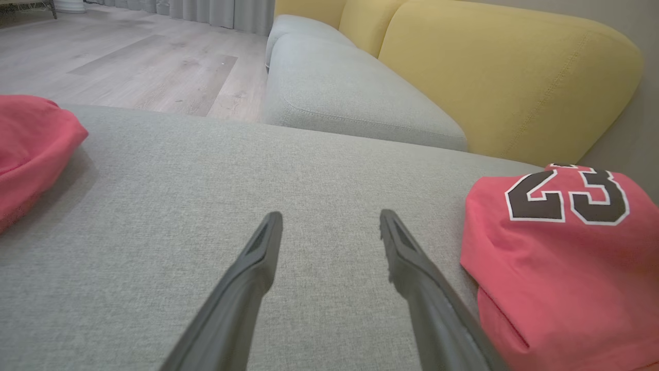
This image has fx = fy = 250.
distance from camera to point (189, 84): 139 cm.
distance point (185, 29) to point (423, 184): 319 cm.
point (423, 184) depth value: 32 cm.
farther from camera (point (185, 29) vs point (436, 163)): Point (185, 29).
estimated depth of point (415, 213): 27 cm.
